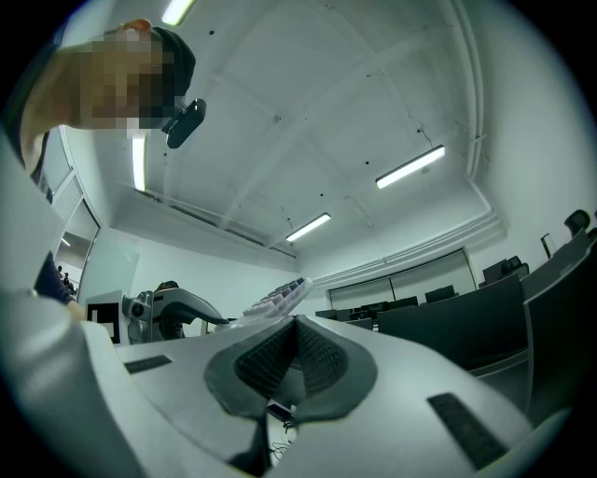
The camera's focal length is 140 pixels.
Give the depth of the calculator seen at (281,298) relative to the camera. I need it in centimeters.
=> Relative to the camera, the calculator seen at (281,298) sits at a depth of 18.0 cm.
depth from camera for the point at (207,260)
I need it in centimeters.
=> Along the camera's viewing axis, the point at (207,260) is 283.2 cm out.
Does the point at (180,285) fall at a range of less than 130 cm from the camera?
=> No.
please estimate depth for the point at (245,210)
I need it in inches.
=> The distance from the camera to the point at (245,210) is 124.7 in.
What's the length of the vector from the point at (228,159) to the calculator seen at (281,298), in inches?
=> The distance of the point at (228,159) from the calculator seen at (281,298) is about 106.4 in.
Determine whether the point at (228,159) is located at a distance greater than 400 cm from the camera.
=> No.
